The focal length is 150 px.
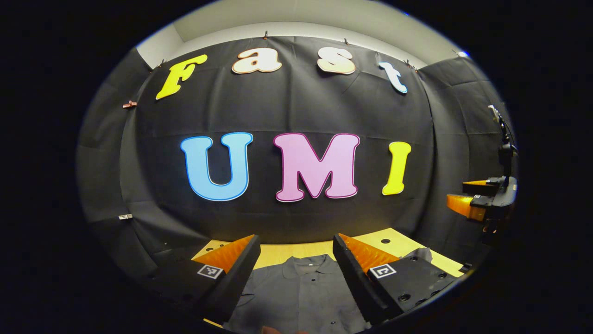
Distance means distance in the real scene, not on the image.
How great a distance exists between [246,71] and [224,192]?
0.635 m

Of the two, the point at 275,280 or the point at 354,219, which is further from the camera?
the point at 354,219

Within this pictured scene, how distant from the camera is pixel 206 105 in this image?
0.514 meters

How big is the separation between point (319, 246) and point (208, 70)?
46.13 inches

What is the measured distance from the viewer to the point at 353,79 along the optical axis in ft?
1.841

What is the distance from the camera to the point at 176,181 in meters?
0.533

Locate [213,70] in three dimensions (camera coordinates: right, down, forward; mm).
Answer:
(-413, -571, 494)

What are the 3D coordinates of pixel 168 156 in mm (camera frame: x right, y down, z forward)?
(-602, -77, 509)

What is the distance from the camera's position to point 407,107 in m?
0.583

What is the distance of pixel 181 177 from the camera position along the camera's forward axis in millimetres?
535

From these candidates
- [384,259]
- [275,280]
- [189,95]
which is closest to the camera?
[384,259]

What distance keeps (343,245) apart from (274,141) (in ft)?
1.670

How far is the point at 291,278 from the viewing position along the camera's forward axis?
1.368ft

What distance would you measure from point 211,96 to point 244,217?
25.81 inches

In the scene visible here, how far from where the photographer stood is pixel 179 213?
0.564 meters

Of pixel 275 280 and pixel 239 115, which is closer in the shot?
pixel 275 280

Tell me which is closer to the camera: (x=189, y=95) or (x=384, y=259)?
(x=384, y=259)

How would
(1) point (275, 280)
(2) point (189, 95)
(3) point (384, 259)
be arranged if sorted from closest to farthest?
(3) point (384, 259) → (1) point (275, 280) → (2) point (189, 95)

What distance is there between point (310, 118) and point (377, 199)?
0.527m

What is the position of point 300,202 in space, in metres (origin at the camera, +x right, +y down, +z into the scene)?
(0.023, 0.153, 0.618)

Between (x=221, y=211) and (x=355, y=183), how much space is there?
0.621 metres

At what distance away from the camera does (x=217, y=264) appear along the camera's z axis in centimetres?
7.4

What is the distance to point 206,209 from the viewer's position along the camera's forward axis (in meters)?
0.589
